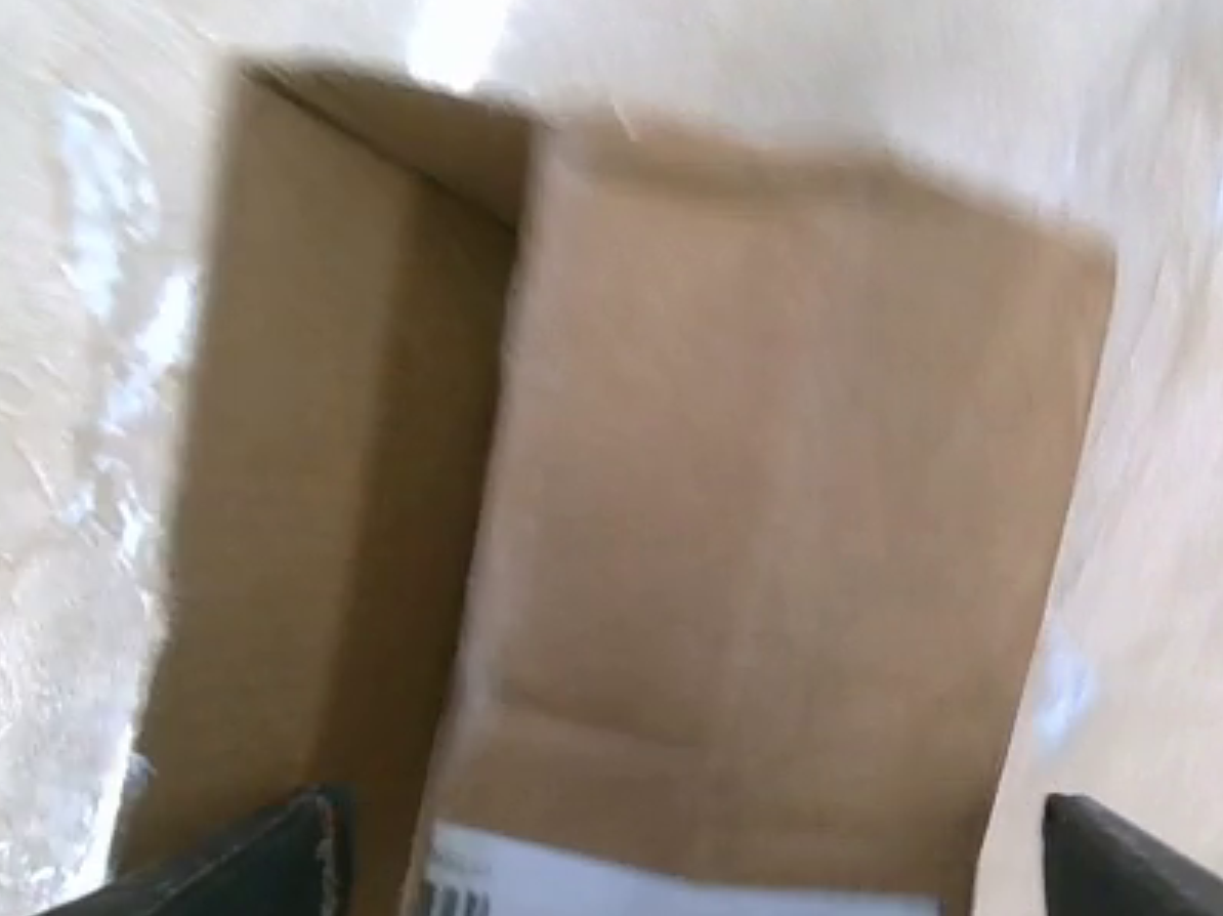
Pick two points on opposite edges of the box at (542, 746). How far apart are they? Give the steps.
Real size ≈ 9.7 cm
Opposite edges: (154, 683), (985, 818)
Apparent size = sqrt((985 - 154)^2 + (818 - 683)^2) = 842 px
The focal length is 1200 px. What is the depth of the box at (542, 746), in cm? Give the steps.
Distance = focal length * real size / apparent size = 1200 * 9.7 / 842 = 13.8 cm
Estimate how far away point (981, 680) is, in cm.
14.3
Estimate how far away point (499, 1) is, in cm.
19.1
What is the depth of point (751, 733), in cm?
13.4
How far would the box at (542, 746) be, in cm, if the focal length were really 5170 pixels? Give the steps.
Distance = focal length * real size / apparent size = 5170 * 9.7 / 842 = 59.6 cm
